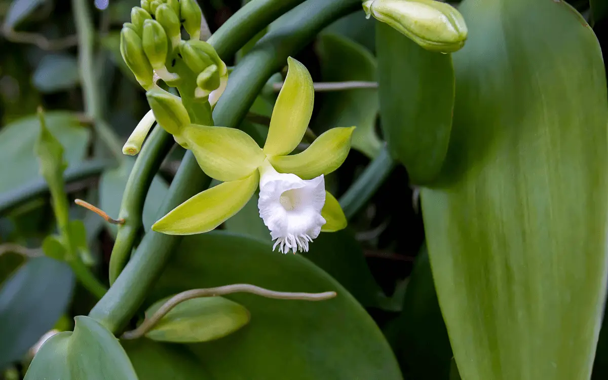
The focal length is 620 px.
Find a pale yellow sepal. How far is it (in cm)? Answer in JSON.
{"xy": [207, 207], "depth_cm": 23.0}
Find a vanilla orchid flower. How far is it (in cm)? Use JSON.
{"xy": [268, 170], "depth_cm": 23.5}
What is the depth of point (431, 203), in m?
0.262
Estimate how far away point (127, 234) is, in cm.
25.3
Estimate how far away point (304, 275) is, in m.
0.281
